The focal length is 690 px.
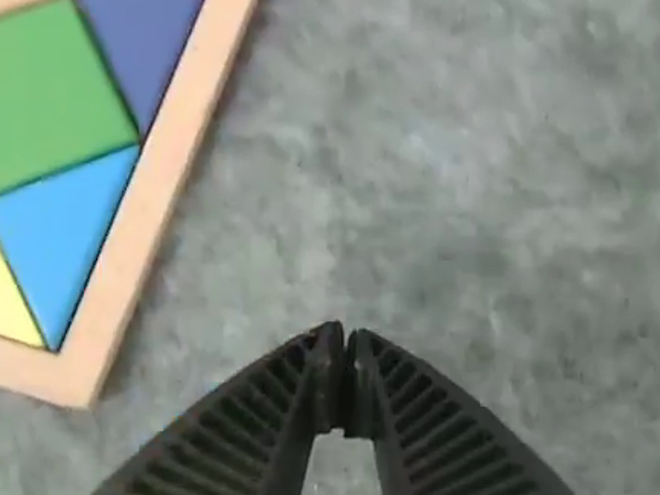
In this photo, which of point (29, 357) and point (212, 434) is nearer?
point (212, 434)

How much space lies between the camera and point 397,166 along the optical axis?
171 millimetres

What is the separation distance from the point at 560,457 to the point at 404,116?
0.093 metres

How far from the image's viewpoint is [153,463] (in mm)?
93

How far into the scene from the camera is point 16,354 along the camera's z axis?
15.5cm

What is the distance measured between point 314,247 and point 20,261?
6.5 centimetres

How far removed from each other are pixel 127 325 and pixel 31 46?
67mm

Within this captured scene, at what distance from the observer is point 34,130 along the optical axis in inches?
6.30

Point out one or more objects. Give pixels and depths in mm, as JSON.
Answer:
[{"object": "green square", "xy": [25, 90], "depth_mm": 160}]

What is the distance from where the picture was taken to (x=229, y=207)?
0.167 meters

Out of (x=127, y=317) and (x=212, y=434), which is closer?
(x=212, y=434)

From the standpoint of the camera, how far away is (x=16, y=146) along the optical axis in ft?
0.523

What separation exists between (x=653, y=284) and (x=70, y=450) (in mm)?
146

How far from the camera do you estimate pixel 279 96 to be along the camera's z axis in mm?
169

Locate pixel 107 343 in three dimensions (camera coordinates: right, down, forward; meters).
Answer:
(-0.049, 0.021, 0.156)

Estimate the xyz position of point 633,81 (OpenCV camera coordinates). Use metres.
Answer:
(0.080, -0.044, 0.177)

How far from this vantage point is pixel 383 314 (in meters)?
0.169
